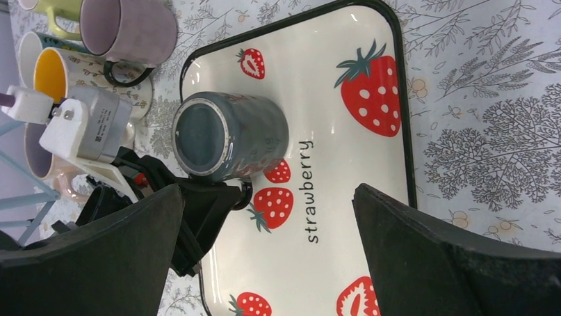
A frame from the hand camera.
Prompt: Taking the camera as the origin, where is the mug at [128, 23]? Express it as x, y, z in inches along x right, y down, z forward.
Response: [-6.3, -5.8, 13.3]

